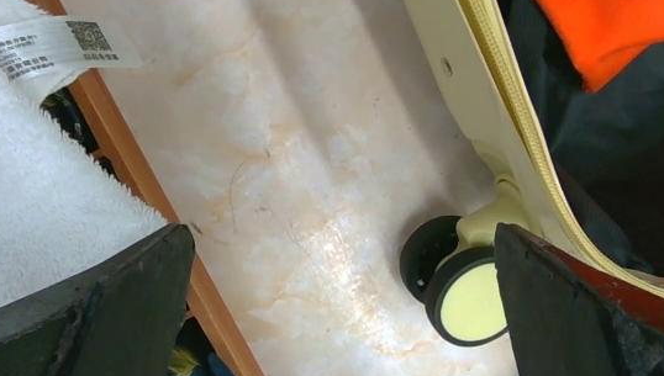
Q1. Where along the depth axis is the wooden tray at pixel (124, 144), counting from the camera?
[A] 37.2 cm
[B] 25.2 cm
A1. B

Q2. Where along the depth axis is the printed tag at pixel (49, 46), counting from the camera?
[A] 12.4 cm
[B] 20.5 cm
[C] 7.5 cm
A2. B

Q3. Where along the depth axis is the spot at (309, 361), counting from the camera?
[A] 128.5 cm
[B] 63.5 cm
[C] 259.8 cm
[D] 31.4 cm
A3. D

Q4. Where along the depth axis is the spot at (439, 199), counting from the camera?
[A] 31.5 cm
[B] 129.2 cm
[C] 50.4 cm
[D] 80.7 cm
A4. A

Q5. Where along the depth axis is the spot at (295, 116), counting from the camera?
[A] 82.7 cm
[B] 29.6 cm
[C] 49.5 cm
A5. B

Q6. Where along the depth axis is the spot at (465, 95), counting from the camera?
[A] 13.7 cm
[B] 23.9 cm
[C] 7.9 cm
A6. B

